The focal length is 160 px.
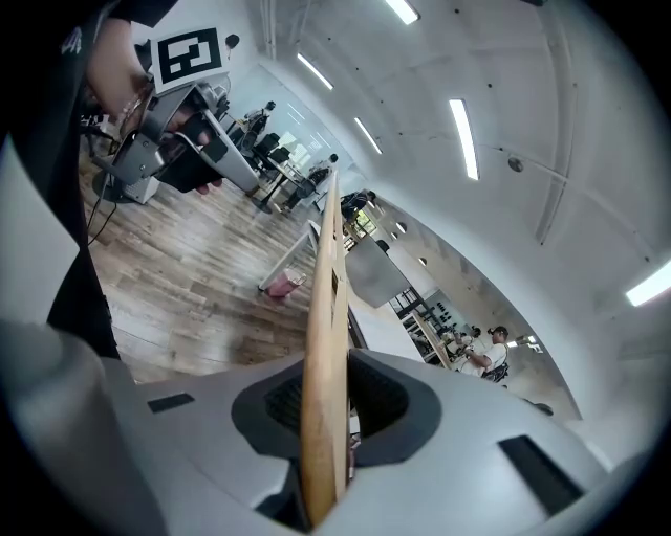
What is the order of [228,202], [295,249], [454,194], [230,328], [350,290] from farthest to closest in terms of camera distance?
[454,194] → [228,202] → [295,249] → [230,328] → [350,290]

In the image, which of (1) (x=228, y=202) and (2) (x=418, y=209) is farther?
(2) (x=418, y=209)

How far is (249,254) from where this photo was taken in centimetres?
176.7

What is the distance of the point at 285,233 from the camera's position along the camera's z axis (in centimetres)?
299.4

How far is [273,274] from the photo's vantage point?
1.456m

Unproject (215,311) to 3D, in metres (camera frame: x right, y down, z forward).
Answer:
(-0.924, 0.312, 1.010)

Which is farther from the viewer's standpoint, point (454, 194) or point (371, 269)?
point (454, 194)

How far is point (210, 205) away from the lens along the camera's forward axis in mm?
1675

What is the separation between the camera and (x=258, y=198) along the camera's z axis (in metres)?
3.101

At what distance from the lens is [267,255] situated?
6.741ft

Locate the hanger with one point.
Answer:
[326, 367]

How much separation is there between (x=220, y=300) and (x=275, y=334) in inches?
21.73

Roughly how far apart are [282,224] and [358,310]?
9.864ft

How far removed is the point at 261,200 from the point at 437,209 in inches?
178.57

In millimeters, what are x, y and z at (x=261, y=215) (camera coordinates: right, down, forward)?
(-1424, -1048, 2730)

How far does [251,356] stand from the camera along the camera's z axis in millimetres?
1002

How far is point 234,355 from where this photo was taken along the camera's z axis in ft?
2.988

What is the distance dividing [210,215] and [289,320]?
162.3 cm
